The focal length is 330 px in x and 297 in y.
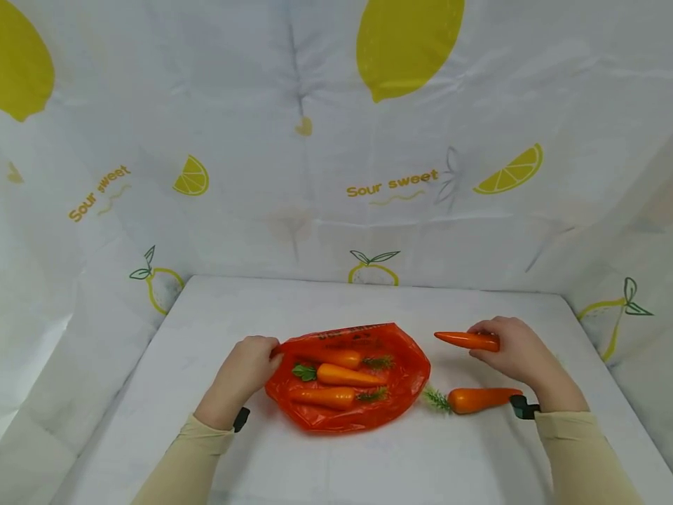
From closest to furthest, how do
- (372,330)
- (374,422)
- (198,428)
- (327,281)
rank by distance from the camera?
1. (198,428)
2. (374,422)
3. (372,330)
4. (327,281)

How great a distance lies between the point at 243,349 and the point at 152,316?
0.37 meters

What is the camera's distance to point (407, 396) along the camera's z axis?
0.60m

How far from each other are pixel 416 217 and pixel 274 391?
46.9 centimetres

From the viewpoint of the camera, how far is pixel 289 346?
24.52 inches

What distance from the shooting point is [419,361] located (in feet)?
2.07

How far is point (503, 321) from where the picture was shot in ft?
1.97

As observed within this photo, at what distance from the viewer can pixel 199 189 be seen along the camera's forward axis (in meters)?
0.67

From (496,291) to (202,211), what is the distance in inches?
30.43

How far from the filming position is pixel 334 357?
2.272 feet

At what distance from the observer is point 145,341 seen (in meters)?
0.74

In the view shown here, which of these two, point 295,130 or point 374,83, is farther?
point 295,130

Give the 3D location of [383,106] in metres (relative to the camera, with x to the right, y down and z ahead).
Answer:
(0.071, -0.251, 0.514)

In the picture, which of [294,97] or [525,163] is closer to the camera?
[294,97]

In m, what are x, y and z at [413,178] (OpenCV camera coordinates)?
(0.141, -0.150, 0.616)

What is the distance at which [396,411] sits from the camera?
0.60m

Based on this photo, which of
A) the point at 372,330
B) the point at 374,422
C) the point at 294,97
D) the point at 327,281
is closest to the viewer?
the point at 294,97

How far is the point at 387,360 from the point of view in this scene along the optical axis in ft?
2.26

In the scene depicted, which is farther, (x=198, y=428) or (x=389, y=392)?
(x=389, y=392)

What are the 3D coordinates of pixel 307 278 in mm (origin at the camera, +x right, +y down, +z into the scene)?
(-80, 77, 892)

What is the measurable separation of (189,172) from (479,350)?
0.65 meters

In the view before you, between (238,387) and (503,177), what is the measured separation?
2.031 feet

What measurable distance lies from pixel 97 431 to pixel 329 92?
791mm
